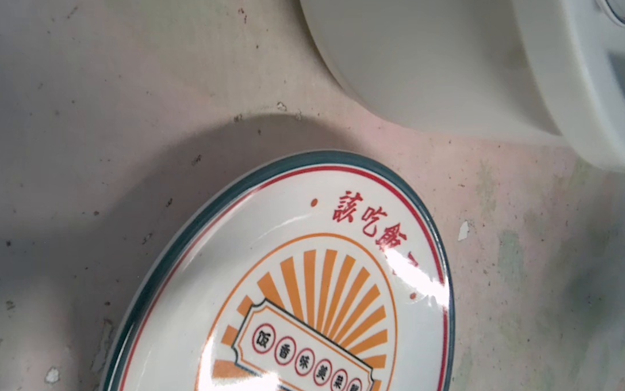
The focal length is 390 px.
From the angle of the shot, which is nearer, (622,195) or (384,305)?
(384,305)

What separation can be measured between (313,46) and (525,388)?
0.299 metres

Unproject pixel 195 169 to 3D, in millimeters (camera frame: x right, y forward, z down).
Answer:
(-41, 129, -8)

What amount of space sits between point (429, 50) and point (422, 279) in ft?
0.397

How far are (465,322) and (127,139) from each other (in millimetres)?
228

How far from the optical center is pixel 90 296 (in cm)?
10.5

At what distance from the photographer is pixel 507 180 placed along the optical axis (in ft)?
0.921

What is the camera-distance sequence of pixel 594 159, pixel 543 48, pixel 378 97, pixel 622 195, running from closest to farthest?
1. pixel 543 48
2. pixel 594 159
3. pixel 378 97
4. pixel 622 195

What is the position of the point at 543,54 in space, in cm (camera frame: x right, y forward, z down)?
(4.2, 8.9, -2.5)

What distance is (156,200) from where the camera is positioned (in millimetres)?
119

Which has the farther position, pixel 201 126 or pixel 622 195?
pixel 622 195

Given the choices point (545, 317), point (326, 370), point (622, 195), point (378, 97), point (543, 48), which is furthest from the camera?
point (622, 195)

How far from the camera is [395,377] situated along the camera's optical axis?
0.665 ft

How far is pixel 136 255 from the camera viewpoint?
115 mm

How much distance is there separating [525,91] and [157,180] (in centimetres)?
9.8

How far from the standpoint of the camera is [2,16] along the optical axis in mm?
88

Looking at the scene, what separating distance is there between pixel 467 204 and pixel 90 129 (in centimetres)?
21.1

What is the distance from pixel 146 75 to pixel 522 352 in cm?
32.0

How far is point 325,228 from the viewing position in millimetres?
162

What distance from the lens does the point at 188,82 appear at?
0.409 ft

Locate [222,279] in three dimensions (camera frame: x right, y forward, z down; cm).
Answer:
(-3.2, 13.0, 2.8)

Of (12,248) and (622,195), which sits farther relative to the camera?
(622,195)

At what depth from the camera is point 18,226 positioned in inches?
3.59
